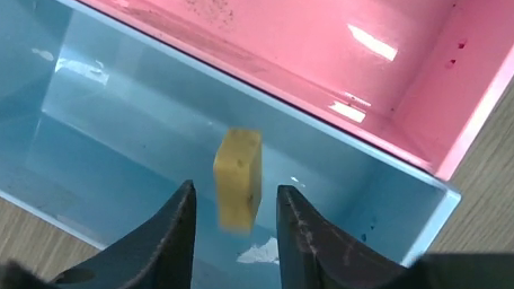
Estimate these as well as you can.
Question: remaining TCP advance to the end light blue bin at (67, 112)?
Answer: 6.7 cm.

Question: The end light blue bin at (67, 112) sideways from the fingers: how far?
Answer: Something like 8.6 cm to the left.

